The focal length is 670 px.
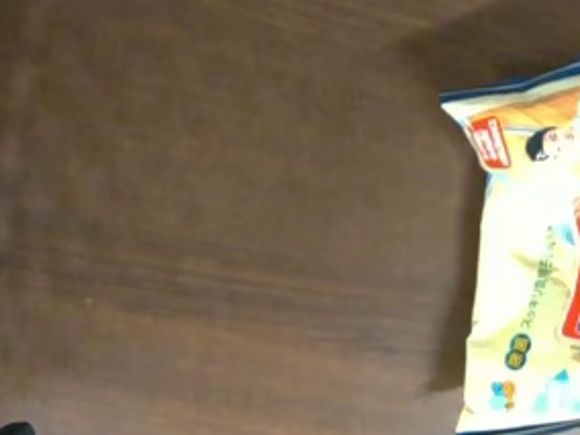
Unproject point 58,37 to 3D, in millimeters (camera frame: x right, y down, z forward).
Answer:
(-126, -99, 386)

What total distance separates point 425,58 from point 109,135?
18.5 cm

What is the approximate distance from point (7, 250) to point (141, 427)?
12.6 centimetres

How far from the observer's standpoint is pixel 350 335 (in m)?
0.39

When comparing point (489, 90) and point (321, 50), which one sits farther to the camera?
point (321, 50)

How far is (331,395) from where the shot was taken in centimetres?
38.9

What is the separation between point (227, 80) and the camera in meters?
0.38

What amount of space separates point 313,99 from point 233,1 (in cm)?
7.0

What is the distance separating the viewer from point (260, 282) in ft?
1.27

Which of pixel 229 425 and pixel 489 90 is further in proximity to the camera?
pixel 229 425

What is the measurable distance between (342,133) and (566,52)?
0.464ft

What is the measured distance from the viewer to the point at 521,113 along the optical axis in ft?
1.06

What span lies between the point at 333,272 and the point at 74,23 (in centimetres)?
20.0

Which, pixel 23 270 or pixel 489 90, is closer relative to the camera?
pixel 489 90

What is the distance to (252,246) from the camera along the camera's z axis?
387 millimetres

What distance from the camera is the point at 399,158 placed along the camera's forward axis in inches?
15.00

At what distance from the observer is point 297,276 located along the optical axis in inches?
15.22

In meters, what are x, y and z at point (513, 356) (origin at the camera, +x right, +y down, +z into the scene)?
(0.120, 0.075, 0.344)

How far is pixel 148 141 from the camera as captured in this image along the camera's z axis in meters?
0.39

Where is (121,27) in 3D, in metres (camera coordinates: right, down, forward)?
(-0.092, -0.106, 0.384)

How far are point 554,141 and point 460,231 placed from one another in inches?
3.28
